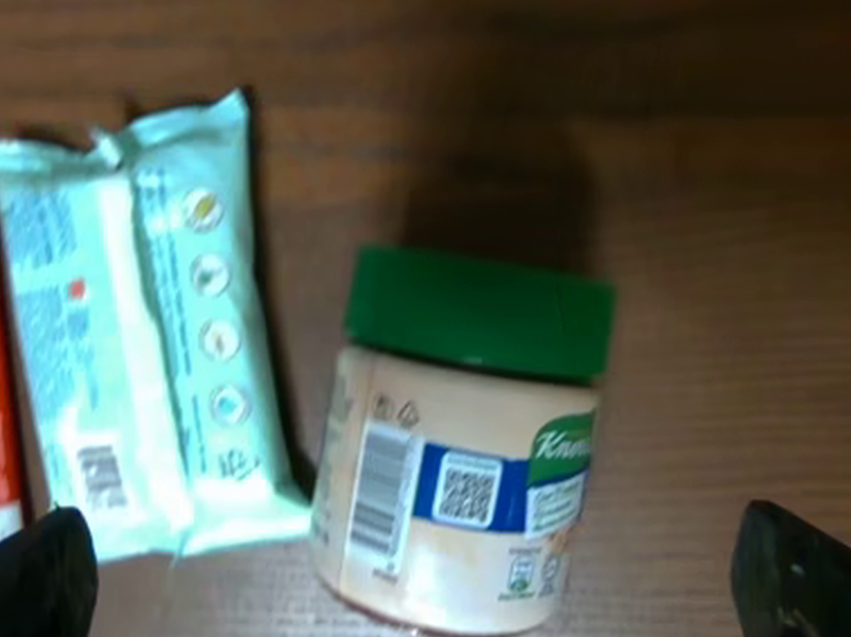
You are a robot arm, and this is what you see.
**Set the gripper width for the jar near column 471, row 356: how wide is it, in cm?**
6.0 centimetres

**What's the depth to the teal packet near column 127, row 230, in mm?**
209 millimetres

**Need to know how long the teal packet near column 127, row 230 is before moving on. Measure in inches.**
5.1 inches

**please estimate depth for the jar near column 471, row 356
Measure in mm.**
155 millimetres

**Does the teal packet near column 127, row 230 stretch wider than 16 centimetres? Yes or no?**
No

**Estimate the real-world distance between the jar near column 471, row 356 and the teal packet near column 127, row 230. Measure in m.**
0.113 metres

